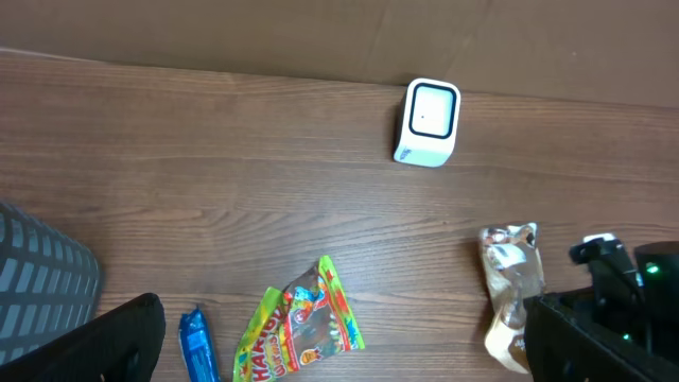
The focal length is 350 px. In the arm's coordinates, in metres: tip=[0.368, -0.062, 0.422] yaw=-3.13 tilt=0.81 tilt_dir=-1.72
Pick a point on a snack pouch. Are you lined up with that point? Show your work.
Snack pouch: pixel (302, 328)
Spot straight below the gripper: (291, 314)
Error right in the picture ≈ 0.016 m
Error up in the picture ≈ -0.016 m
Picture right, in the arm's axes = (cos(yaw), sin(yaw)) = (cos(-3.13), sin(-3.13)) = (-1.000, -0.012)
Picture up, in the arm's axes = (-sin(yaw), cos(yaw)) = (0.012, -1.000)
Move = error right × picture right + error up × picture up = 0.016 × (-1.000, -0.012) + (-0.016) × (0.012, -1.000) = (-0.016, 0.016) m
Goal = tip + move = (0.368, -0.062) + (-0.016, 0.016) = (0.352, -0.046) m
Distance to move = √((-0.016)² + 0.016²) = 0.023 m
Lined up (within 0.02 m)? 0.023 ≥ 0.02, so no
